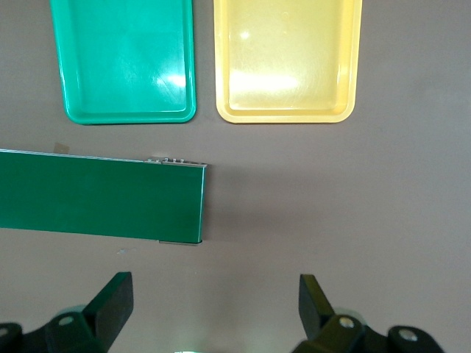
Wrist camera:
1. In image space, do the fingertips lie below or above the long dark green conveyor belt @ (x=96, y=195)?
below
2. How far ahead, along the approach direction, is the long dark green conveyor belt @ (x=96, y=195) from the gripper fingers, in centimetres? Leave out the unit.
36.8
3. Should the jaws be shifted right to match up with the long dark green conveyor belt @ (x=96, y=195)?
no
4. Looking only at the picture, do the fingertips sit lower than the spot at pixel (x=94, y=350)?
no
